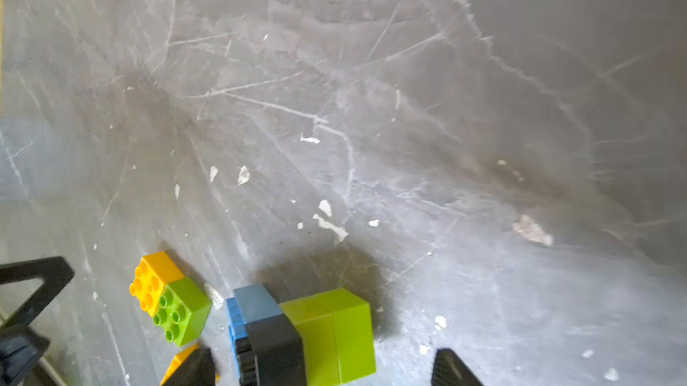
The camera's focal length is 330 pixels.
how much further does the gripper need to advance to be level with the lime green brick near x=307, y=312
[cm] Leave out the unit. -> 5.0
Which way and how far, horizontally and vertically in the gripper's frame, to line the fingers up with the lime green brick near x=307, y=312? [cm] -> left 0.5; down 3.4
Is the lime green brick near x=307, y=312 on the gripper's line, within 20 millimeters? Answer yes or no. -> No
